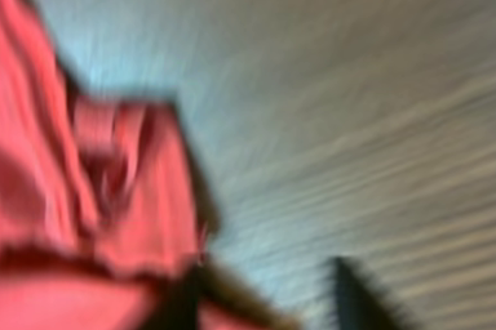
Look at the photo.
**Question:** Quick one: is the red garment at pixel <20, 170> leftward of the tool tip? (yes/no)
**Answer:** yes

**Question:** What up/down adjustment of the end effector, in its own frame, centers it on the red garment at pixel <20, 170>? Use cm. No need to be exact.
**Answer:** You'd move 5 cm down.

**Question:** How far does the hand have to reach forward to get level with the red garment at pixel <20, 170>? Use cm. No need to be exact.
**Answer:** Close to 12 cm.

